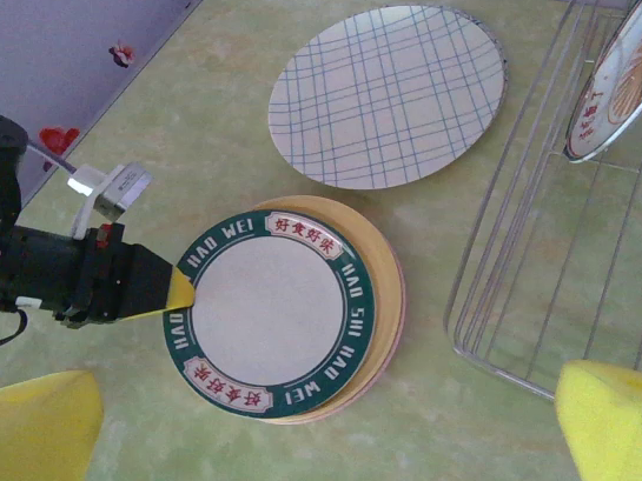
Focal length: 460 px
- the pale grid-patterned plate at pixel (395, 89)_width: 25.2 cm
- which farther the dish rack at pixel (576, 272) or the pale grid-patterned plate at pixel (395, 89): the pale grid-patterned plate
